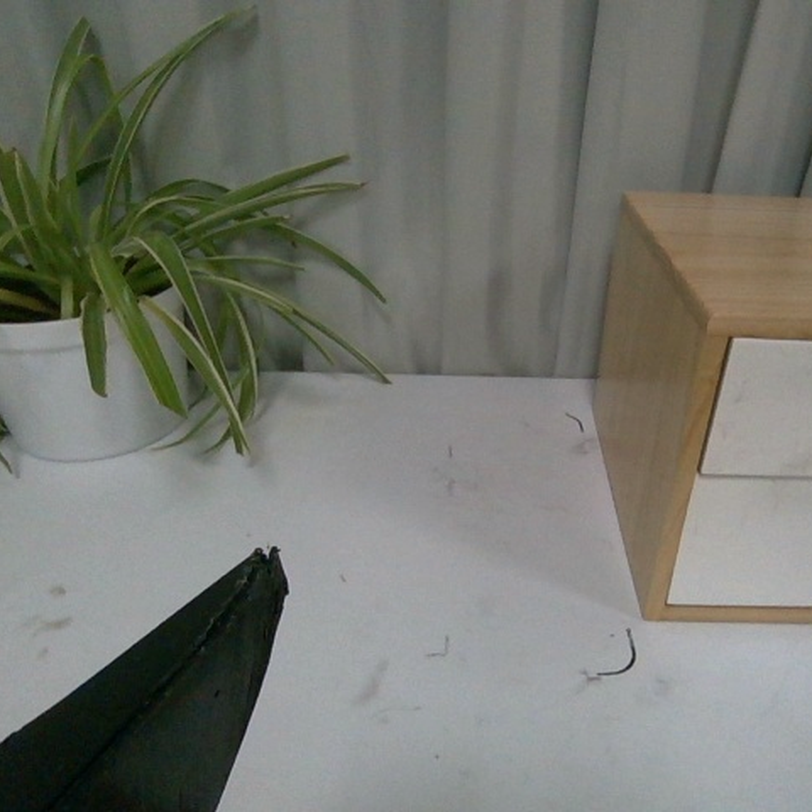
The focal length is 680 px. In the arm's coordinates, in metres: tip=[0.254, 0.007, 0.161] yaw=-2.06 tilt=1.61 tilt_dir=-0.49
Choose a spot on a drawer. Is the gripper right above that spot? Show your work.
Drawer: pixel (770, 406)
Where the gripper would land: below the picture
Gap right in the picture: about 0.139 m
Gap up in the picture: about 0.220 m
Picture right, in the arm's axes = (cos(yaw), sin(yaw)) = (cos(-2.06), sin(-2.06)) = (-0.470, -0.883)
Picture up, in the arm's axes = (-sin(yaw), cos(yaw)) = (0.883, -0.470)
Move = gap right * picture right + gap up * picture up = 0.139 * (-0.470, -0.883) + 0.220 * (0.883, -0.470) = (0.129, -0.226) m
Target = tip + move = (0.254, 0.007) + (0.129, -0.226) = (0.383, -0.219) m
Length of the move = sqrt(0.129^2 + (-0.226)^2) = 0.260 m
Lined up (within 0.02 m)? 0.260 >= 0.02, so no
